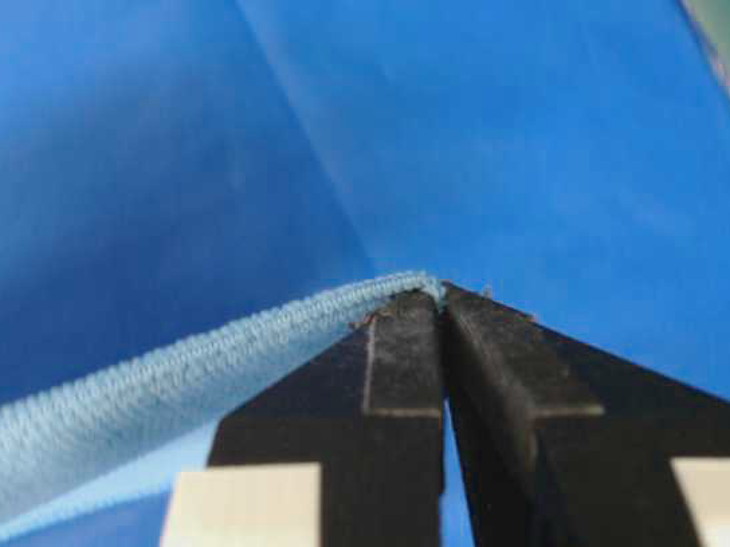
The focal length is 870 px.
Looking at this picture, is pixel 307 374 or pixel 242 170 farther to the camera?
pixel 242 170

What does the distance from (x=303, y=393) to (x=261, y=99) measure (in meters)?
0.228

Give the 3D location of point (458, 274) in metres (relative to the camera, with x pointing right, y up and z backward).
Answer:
(0.033, 0.000, -0.311)

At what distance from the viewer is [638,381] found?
9.7 centimetres

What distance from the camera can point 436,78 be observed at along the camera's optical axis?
324 mm

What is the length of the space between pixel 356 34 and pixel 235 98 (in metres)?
0.052

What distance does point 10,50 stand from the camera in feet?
0.973

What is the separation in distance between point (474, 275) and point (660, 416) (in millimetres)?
224

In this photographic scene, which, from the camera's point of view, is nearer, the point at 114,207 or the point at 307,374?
the point at 307,374

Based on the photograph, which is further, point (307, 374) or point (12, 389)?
point (12, 389)

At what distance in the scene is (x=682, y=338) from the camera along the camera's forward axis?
12.56 inches

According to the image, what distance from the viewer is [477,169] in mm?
320

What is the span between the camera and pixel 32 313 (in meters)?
0.284

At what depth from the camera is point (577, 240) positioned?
1.054ft

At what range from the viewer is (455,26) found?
0.330 m

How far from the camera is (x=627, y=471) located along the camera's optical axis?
81mm

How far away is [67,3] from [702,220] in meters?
0.245

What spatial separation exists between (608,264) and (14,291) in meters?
0.208

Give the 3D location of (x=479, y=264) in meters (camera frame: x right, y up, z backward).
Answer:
(0.041, 0.003, -0.313)

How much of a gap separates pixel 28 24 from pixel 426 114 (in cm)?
14.2

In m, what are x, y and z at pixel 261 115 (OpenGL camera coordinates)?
(-0.037, 0.056, -0.309)
